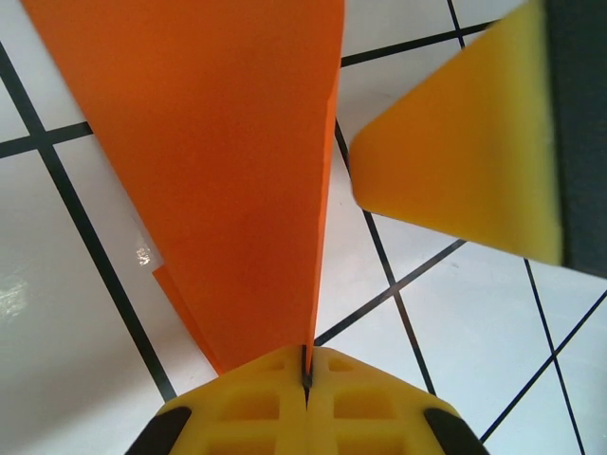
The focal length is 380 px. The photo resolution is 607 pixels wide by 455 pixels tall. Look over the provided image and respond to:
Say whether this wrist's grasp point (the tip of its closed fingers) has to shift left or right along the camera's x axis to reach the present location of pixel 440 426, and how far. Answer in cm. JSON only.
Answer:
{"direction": "right", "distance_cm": 2.0}

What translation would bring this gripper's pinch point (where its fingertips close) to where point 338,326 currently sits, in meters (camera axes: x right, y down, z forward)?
(0.013, 0.005, 0.059)

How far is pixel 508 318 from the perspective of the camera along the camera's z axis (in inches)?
8.28

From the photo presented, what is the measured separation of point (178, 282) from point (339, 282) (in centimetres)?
6.4

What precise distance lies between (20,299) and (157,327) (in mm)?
38

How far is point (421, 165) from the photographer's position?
0.06 metres

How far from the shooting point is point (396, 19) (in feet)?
0.58

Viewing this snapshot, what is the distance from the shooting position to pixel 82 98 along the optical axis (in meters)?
0.11

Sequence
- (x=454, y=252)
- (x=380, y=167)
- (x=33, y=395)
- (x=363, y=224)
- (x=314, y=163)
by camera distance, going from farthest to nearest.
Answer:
(x=454, y=252) > (x=363, y=224) > (x=314, y=163) > (x=33, y=395) > (x=380, y=167)

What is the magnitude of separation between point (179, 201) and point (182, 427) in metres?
0.07

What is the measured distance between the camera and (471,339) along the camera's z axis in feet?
0.64

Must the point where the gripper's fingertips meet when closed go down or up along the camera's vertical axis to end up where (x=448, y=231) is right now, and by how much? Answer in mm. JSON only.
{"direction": "up", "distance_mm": 34}

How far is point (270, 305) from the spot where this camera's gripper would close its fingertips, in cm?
3.2

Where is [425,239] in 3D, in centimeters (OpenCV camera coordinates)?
(5.9, 0.5, 18.0)

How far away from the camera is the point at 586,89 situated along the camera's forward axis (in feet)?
0.15

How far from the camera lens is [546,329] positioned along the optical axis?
0.752 ft

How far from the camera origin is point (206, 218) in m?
0.12

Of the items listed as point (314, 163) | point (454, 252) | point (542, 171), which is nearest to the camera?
point (542, 171)

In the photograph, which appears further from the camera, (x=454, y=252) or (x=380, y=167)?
(x=454, y=252)

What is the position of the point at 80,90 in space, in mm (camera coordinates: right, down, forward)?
(-65, -41, 109)

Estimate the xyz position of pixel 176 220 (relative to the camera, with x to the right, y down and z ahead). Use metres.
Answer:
(-0.039, -0.003, 0.117)

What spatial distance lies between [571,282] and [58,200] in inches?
11.36

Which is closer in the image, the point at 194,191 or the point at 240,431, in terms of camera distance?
the point at 240,431

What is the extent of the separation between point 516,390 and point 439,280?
0.09m

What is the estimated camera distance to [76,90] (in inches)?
4.29

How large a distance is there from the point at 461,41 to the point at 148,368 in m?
0.21

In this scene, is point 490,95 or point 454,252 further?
point 454,252
